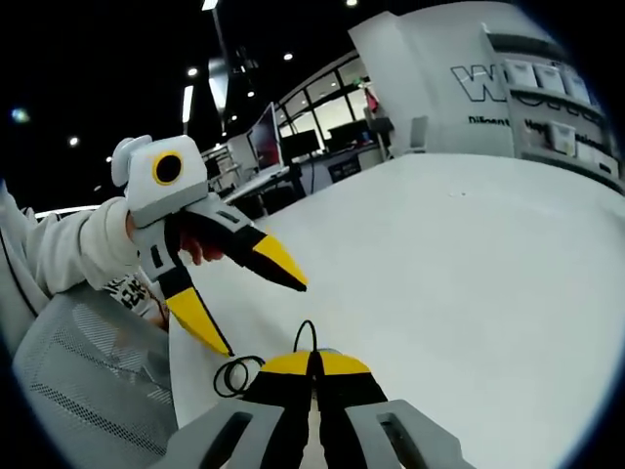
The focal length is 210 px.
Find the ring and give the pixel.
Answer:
(304, 335)

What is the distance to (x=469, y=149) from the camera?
140.6 cm

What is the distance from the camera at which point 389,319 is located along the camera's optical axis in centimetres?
17.7

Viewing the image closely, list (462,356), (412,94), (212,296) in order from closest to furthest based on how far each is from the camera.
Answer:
(462,356) < (212,296) < (412,94)

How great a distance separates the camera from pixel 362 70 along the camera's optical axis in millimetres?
2227

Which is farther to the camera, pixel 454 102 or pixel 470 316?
pixel 454 102

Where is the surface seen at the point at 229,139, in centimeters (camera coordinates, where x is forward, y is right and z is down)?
(430.8, -211.8, -264.3)

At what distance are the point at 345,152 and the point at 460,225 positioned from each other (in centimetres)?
189.9

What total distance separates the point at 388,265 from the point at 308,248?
14.9 cm

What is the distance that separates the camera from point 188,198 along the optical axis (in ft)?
0.513

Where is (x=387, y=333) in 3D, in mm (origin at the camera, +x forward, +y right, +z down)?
(164, 63, 77)

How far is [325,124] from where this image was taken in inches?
135.97

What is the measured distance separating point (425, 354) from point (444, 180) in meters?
0.453

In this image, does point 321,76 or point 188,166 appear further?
point 321,76

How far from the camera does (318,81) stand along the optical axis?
2.934m

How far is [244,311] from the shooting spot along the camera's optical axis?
0.256 meters

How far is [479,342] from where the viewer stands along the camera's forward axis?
11.6 cm

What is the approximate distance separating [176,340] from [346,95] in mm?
3746
